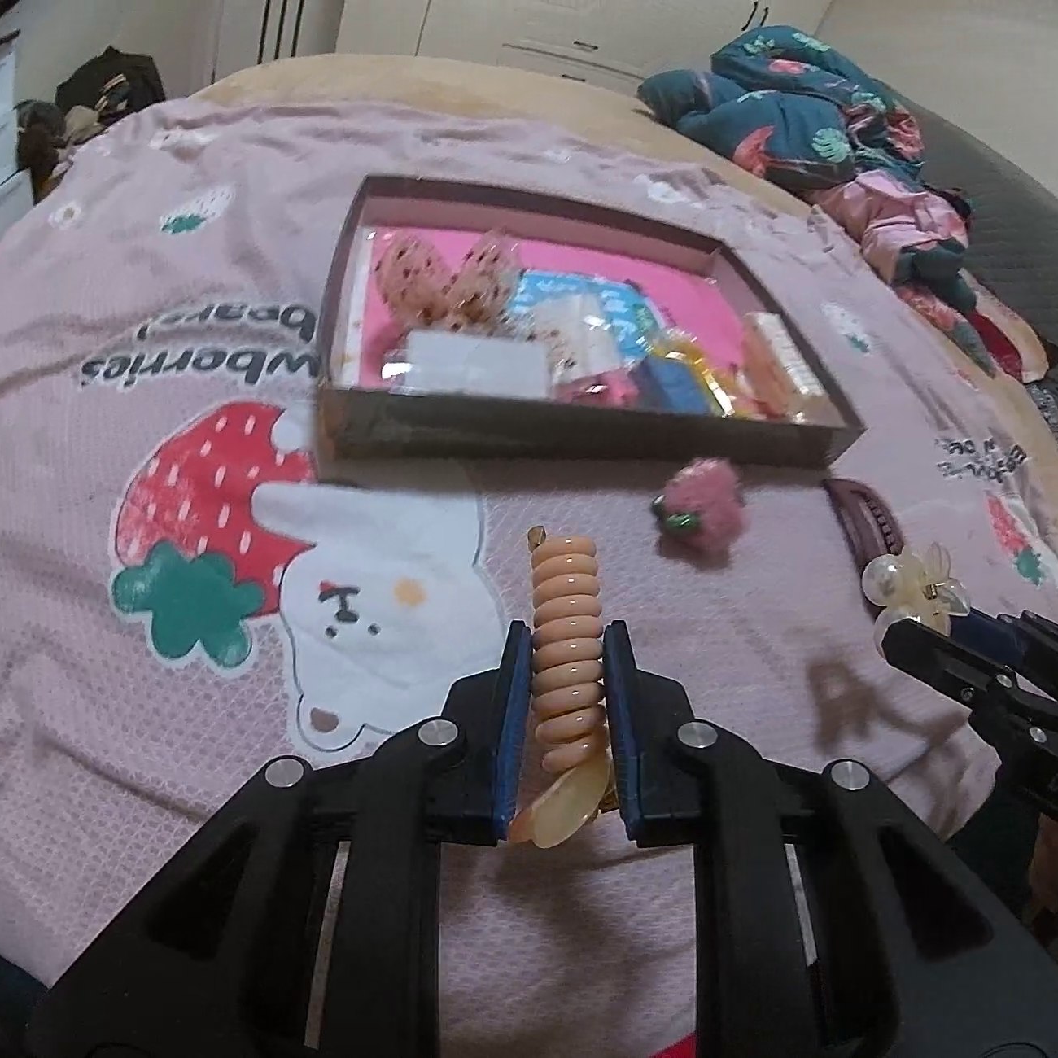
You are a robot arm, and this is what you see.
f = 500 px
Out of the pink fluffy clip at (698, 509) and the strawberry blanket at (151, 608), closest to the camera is the strawberry blanket.
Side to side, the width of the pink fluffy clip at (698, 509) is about 0.037 m.
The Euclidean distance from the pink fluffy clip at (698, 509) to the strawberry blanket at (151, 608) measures 0.209 m.
